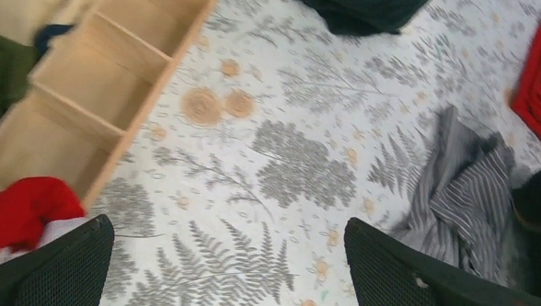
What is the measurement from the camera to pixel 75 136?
1.024 ft

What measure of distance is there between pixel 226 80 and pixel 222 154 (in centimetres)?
7.8

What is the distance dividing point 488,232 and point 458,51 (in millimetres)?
266

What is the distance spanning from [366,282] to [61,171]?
0.266 m

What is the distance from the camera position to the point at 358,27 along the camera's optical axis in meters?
0.477

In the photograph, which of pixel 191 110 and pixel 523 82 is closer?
pixel 191 110

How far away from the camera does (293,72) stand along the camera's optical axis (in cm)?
44.2

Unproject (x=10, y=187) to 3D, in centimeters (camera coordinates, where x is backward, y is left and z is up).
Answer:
(-20.7, 14.5, -1.9)

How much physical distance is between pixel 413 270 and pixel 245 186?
0.952 feet

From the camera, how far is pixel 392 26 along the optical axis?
47.4cm

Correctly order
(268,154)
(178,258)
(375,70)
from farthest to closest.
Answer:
1. (375,70)
2. (268,154)
3. (178,258)

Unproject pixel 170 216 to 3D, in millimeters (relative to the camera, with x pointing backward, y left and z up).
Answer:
(-338, 88, -56)

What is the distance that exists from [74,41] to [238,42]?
0.555 ft

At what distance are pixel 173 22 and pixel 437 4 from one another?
1.341 feet

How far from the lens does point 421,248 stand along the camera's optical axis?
0.452m

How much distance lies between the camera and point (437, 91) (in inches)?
21.64

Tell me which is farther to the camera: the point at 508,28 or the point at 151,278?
the point at 508,28

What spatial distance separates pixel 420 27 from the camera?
1.861ft

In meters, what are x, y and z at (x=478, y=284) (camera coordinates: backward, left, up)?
(-0.088, -0.045, -0.029)

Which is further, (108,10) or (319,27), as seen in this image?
(319,27)

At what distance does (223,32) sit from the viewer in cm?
41.1

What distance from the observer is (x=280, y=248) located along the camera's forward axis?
1.251 feet

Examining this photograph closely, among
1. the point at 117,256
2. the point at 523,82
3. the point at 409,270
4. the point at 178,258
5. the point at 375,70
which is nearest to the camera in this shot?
the point at 409,270
